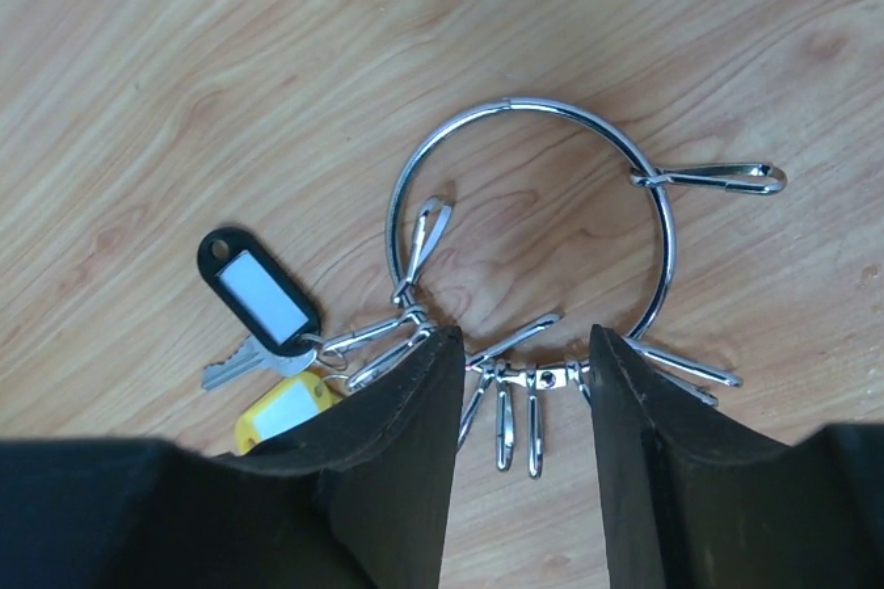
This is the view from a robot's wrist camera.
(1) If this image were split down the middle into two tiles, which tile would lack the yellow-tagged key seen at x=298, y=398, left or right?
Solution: right
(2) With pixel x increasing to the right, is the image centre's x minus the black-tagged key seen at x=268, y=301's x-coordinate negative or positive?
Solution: positive
